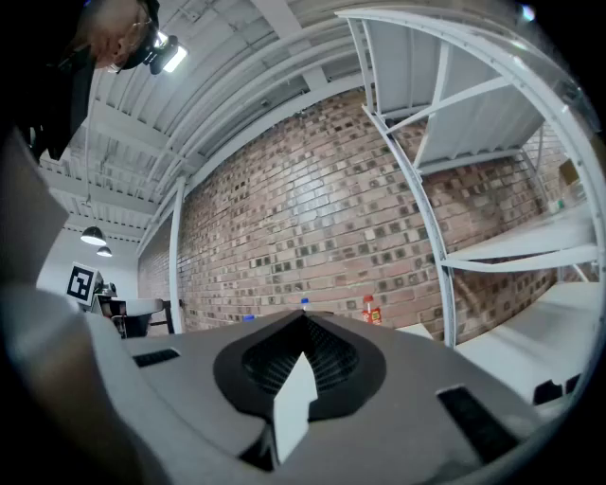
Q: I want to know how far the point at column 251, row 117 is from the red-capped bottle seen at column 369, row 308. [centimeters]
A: 218.2
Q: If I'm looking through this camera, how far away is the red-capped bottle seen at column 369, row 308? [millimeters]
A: 429
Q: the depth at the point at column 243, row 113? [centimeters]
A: 136.2
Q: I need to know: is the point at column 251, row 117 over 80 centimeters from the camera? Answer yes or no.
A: Yes
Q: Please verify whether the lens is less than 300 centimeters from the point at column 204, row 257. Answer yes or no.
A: Yes
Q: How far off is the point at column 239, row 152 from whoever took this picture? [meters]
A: 1.238
